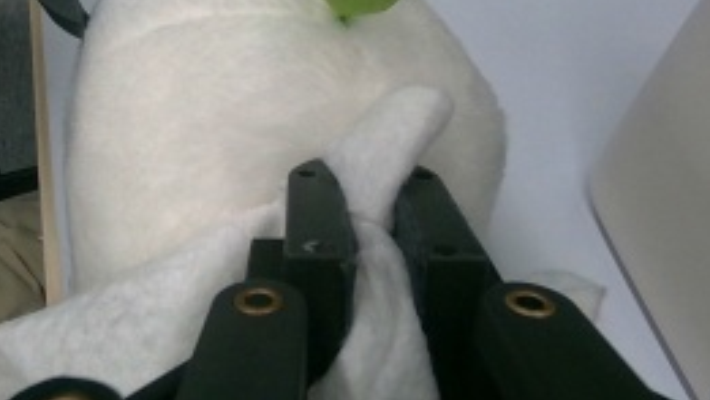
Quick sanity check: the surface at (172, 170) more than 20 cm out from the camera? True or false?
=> False
